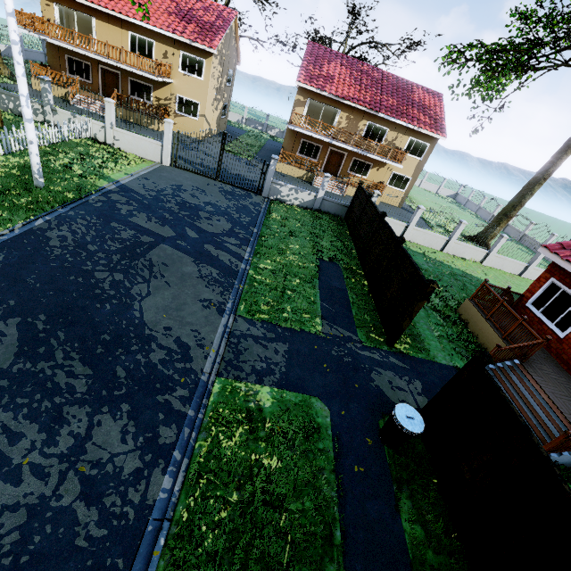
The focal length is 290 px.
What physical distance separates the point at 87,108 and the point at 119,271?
22.1 m

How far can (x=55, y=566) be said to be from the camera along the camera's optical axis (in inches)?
146

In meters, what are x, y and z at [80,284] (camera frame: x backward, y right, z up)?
(-7.70, -5.52, 0.04)

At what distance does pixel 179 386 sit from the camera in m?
6.22

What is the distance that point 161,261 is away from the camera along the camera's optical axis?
9.56 meters

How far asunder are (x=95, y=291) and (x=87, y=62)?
26545 millimetres

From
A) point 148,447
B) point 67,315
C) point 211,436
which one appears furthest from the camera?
point 67,315

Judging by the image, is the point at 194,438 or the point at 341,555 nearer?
the point at 341,555

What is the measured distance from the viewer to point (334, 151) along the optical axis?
2606 centimetres

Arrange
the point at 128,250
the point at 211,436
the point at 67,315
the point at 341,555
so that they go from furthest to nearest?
1. the point at 128,250
2. the point at 67,315
3. the point at 211,436
4. the point at 341,555

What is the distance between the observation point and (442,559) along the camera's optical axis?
4.95 metres

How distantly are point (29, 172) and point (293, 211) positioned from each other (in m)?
12.1

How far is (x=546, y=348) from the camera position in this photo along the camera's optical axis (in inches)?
419

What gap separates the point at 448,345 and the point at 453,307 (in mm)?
3605

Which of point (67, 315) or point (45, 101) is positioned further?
point (45, 101)

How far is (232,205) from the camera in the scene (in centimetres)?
1550

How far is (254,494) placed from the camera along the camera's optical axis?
195 inches

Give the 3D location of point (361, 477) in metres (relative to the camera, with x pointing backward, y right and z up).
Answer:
(-5.68, 1.52, -3.83)

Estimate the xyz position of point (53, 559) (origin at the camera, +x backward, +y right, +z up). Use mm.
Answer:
(-3742, -3046, -3596)

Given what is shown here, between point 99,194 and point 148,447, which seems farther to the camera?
point 99,194

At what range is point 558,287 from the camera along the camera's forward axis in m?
10.8

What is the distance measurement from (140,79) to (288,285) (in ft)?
81.4

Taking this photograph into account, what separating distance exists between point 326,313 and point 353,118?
21737 mm
